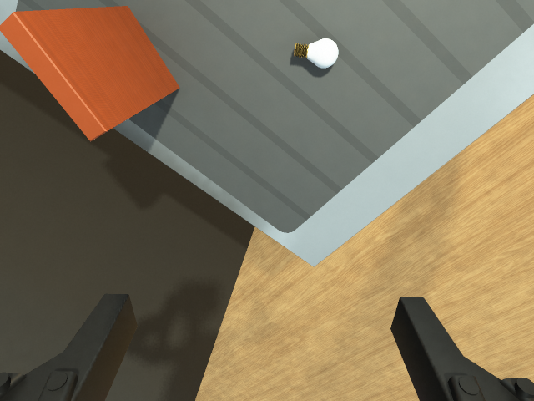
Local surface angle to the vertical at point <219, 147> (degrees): 90
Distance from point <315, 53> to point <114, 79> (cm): 16.5
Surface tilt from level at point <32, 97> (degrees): 90
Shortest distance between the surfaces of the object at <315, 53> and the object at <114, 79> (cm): 12.3
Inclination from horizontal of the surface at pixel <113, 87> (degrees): 90
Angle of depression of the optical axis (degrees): 56
